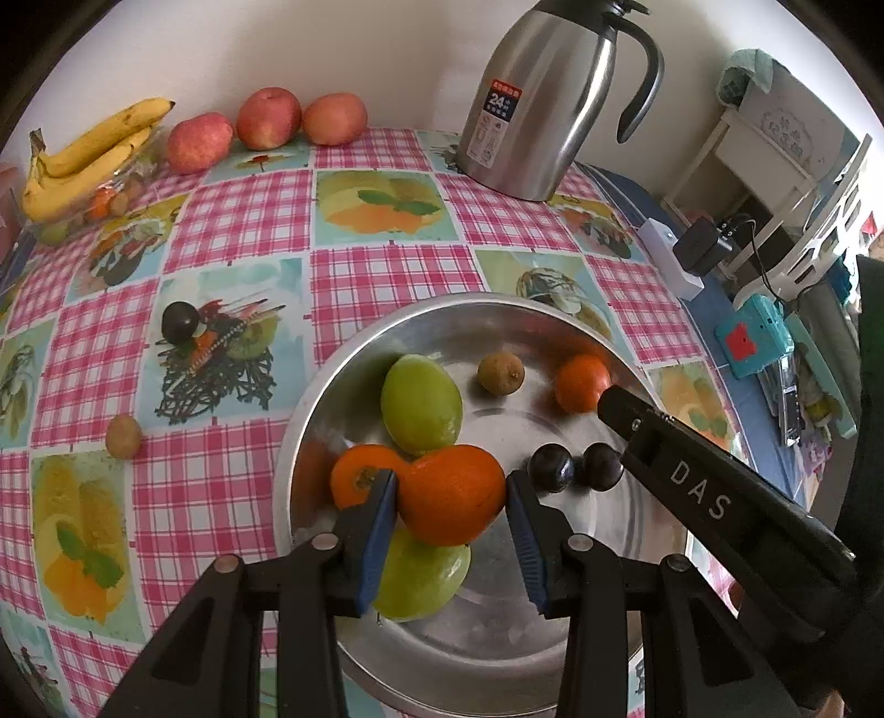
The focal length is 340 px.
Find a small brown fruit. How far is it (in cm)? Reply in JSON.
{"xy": [501, 370], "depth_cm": 18.6}
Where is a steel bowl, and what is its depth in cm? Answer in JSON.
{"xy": [486, 656], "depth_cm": 13.4}
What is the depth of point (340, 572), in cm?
7.0
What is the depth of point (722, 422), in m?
0.261
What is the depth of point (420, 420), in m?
0.153
